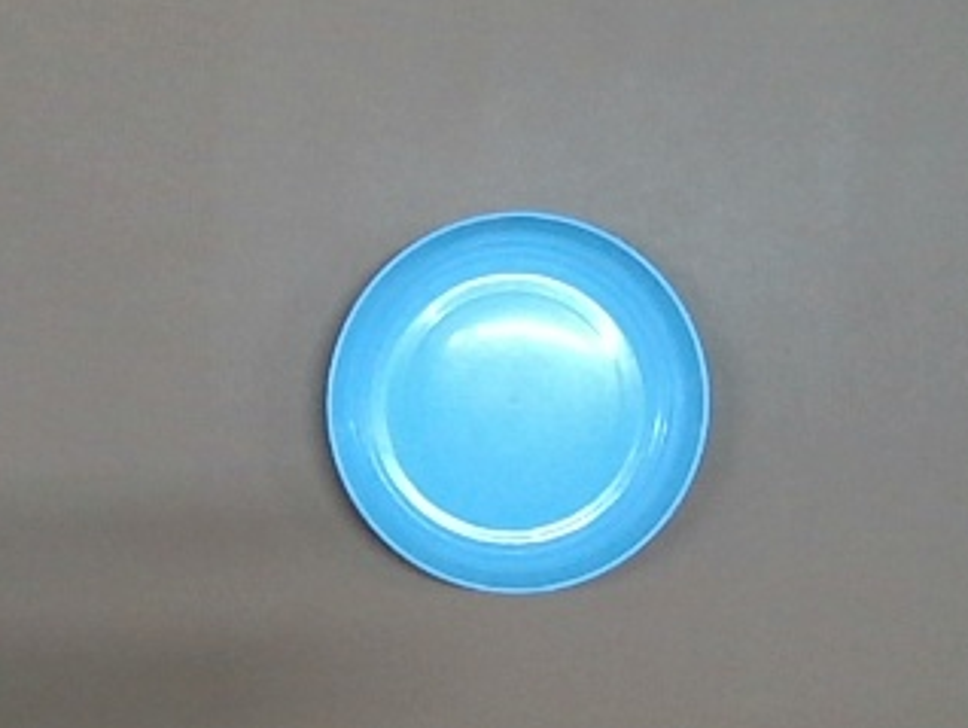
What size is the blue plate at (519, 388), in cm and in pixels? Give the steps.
True span: about 19.8 cm
Opposite edges: (327, 403), (707, 403)
Apparent span = 707 - 327 = 380 px
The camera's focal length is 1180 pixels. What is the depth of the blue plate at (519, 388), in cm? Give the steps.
Depth = focal length * true span / apparent span = 1180 * 19.8 / 380 = 61.5 cm
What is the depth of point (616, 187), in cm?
62.5
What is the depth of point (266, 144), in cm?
62.4
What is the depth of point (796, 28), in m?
0.618
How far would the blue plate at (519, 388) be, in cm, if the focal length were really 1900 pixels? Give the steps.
Depth = focal length * true span / apparent span = 1900 * 19.8 / 380 = 99.0 cm
